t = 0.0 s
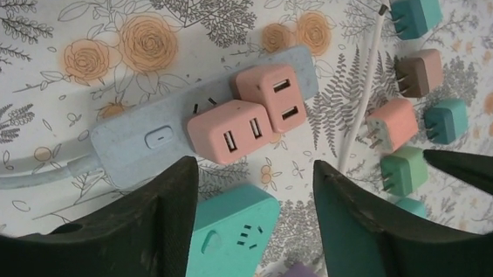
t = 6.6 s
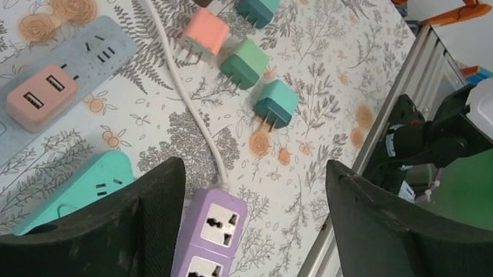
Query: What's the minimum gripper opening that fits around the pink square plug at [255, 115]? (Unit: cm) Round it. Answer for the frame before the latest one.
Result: 5 cm.
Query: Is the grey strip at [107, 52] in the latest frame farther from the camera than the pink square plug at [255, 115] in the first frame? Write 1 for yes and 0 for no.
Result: 1
